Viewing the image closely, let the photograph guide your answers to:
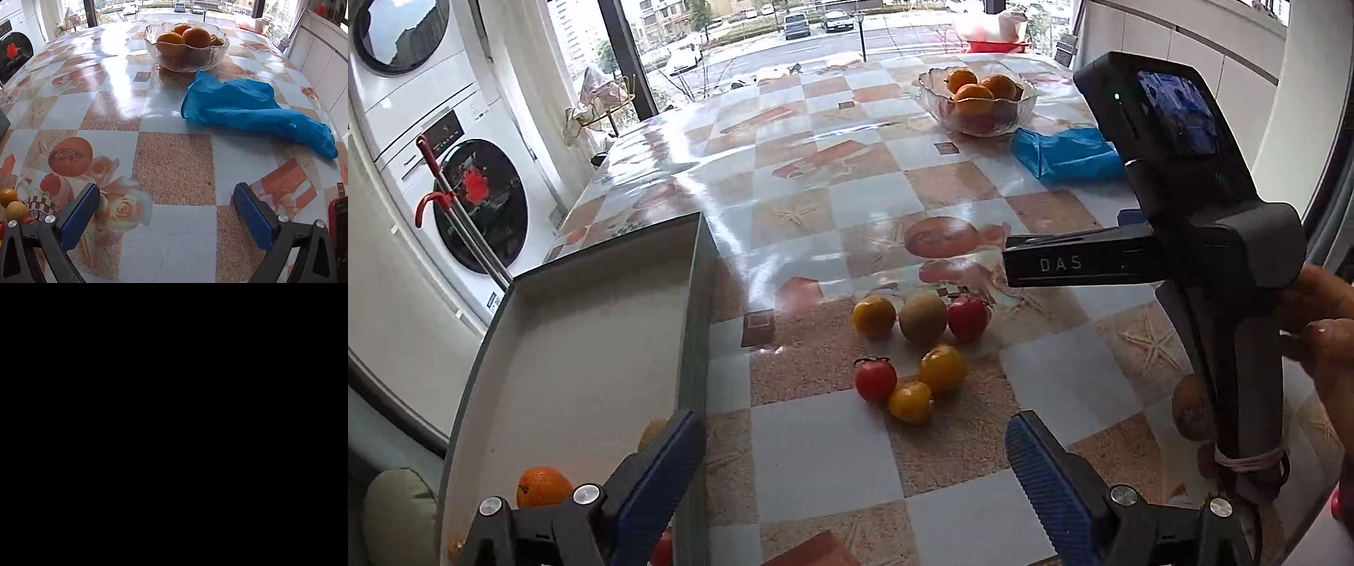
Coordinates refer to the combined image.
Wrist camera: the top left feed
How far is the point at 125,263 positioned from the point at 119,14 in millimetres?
4355

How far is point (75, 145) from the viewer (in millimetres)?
131

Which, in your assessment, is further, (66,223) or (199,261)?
(199,261)

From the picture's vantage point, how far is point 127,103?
16.4 cm

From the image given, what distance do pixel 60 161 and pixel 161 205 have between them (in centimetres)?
10.2

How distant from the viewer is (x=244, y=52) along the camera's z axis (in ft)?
0.870

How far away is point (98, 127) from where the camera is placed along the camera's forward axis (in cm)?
14.4

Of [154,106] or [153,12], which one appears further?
[153,12]

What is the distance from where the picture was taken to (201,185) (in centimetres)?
11.6

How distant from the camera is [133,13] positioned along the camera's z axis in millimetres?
2948

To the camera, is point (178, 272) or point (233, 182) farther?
point (233, 182)

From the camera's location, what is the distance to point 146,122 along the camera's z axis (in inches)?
5.89

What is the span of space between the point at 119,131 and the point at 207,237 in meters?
0.118

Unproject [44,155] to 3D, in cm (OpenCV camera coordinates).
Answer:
(-13.2, 1.5, 12.2)

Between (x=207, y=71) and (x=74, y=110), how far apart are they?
185 millimetres

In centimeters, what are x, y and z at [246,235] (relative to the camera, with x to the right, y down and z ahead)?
(5.5, 6.9, 9.4)

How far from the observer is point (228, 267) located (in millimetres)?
80
